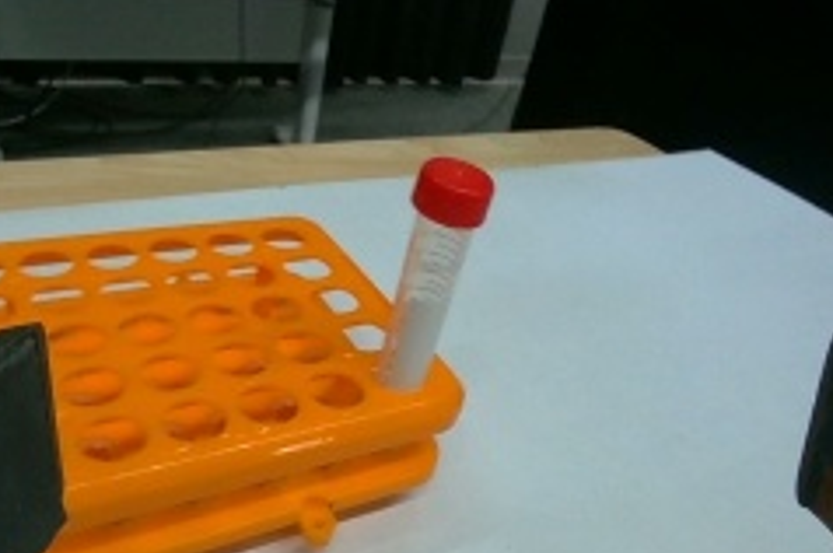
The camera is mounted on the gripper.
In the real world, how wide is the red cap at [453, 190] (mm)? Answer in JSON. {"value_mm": 20}
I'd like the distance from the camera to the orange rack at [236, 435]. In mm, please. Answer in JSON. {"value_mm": 211}
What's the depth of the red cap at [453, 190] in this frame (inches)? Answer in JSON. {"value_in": 7.8}
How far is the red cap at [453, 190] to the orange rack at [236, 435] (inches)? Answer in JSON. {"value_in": 3.5}
